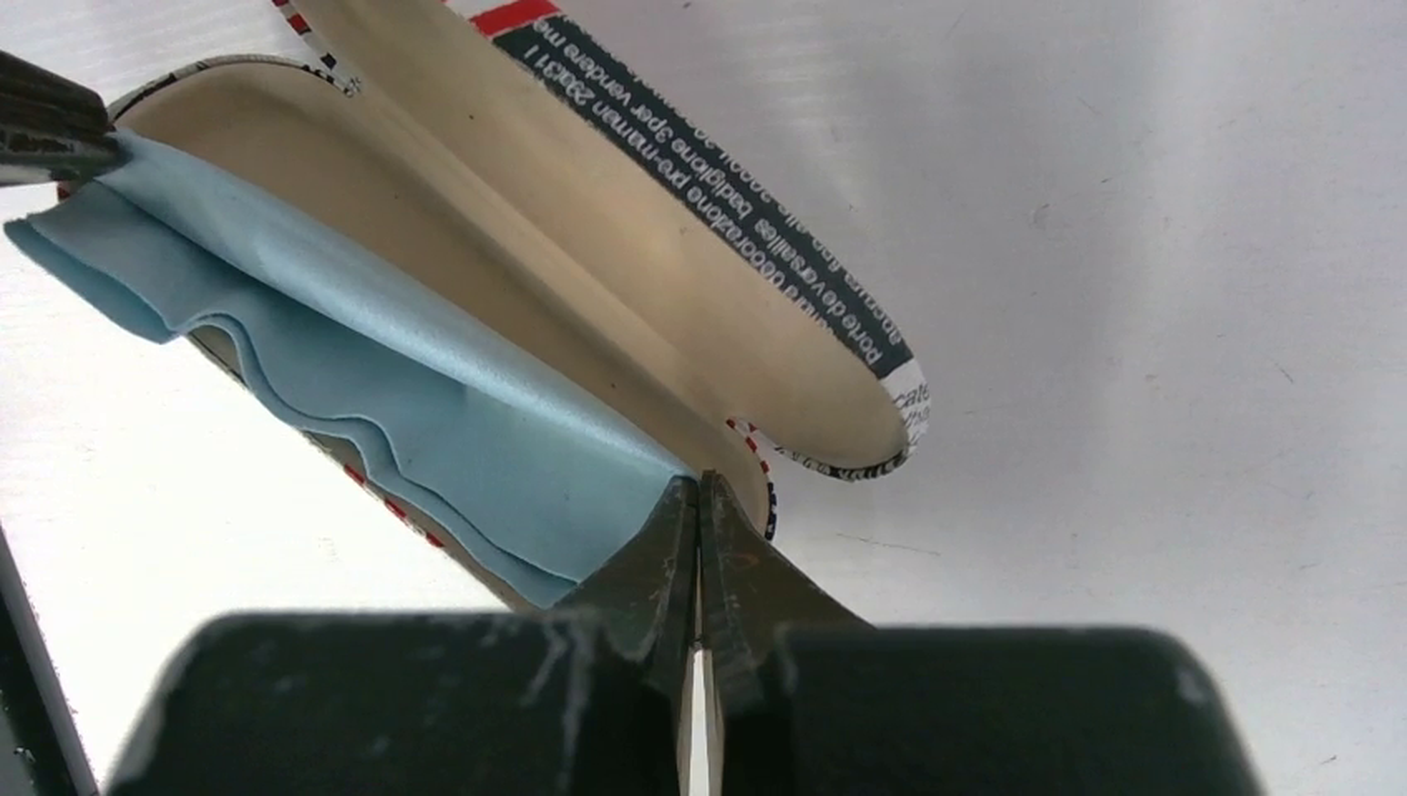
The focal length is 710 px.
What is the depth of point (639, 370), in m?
0.16
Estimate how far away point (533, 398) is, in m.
0.14
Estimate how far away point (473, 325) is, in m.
0.14
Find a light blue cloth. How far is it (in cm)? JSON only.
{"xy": [490, 443], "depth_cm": 14.8}
